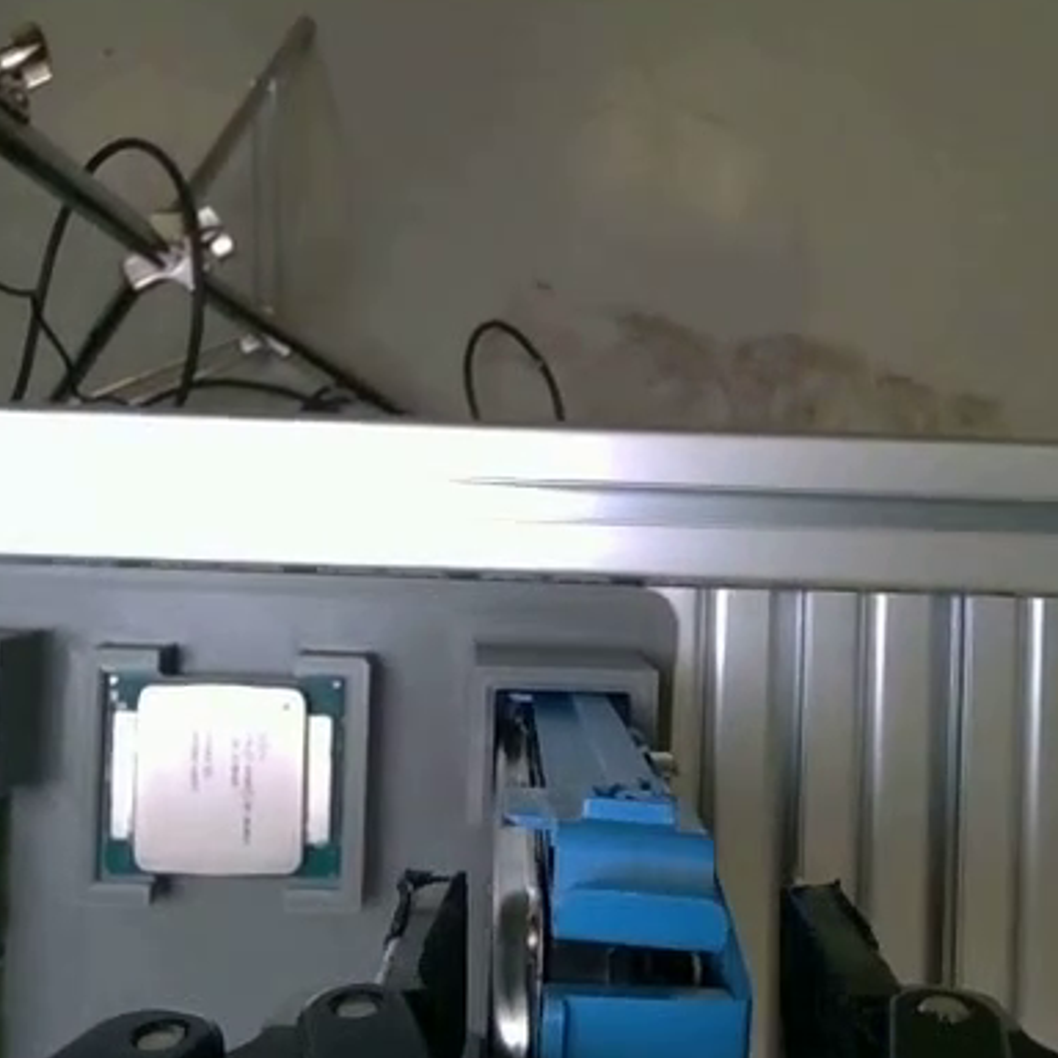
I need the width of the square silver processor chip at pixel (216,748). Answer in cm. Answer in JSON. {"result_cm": 3.8}
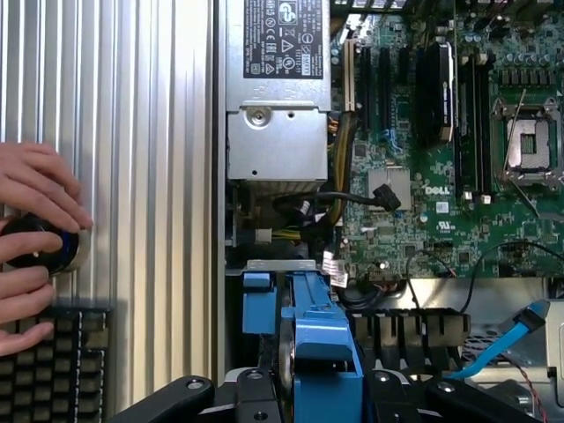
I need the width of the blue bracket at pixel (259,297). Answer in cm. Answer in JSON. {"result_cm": 2.0}
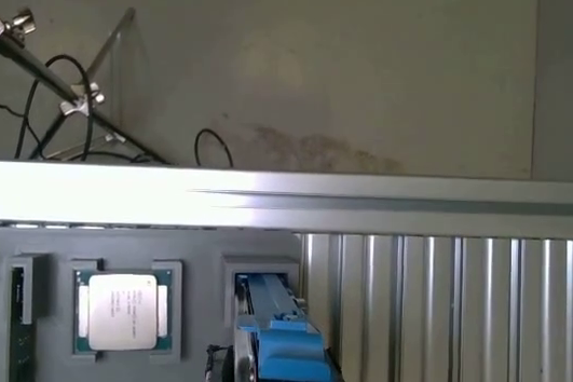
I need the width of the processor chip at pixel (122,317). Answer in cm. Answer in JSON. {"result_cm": 3.8}
